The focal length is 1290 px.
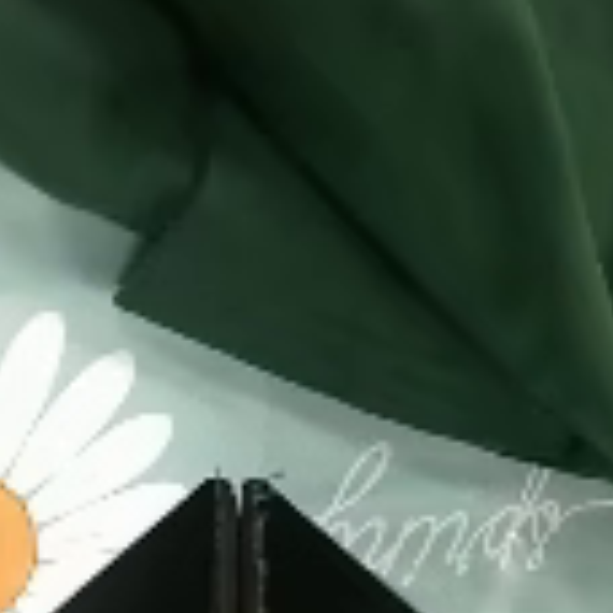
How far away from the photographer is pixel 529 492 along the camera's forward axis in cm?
38.9

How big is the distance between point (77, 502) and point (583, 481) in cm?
16.9

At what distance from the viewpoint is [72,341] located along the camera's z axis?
0.302 meters

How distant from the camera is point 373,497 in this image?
1.170 ft

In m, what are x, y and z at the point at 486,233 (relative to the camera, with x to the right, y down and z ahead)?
(0.043, -0.018, 0.314)

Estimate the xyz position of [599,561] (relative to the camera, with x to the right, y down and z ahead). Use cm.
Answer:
(9.2, 8.0, 40.9)

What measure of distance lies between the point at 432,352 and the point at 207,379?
61 mm

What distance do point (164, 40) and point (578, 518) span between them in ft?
0.657

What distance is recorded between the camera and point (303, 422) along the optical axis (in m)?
0.341

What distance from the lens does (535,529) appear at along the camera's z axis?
392 mm

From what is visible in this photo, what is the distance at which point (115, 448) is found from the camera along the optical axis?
0.311 meters

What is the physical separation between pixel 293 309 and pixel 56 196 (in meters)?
0.067

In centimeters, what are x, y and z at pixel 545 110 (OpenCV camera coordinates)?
(5.6, -4.6, 30.4)

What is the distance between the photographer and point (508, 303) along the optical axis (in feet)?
1.055

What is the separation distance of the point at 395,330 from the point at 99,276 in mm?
80

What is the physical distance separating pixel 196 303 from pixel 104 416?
0.117 feet

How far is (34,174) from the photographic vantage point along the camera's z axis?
293 mm

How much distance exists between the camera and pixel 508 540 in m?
0.386
